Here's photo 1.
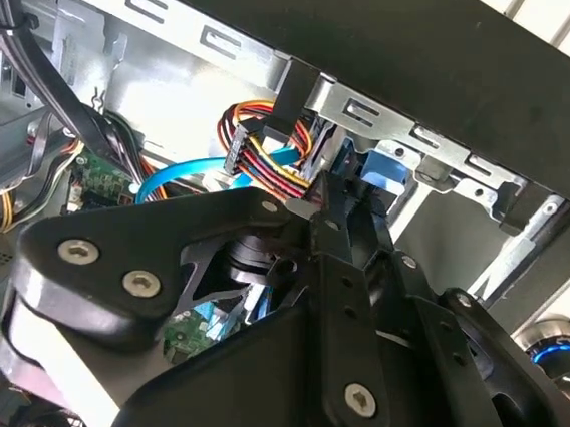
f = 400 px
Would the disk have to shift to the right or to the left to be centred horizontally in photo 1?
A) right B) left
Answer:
B
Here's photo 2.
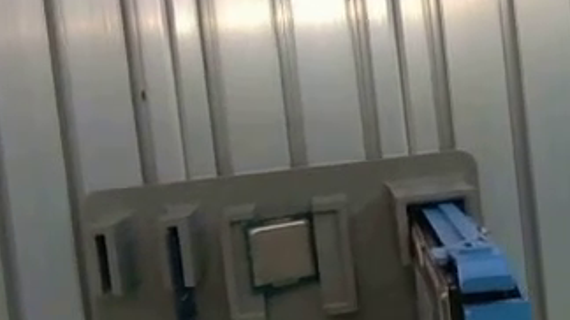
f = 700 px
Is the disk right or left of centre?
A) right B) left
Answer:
A
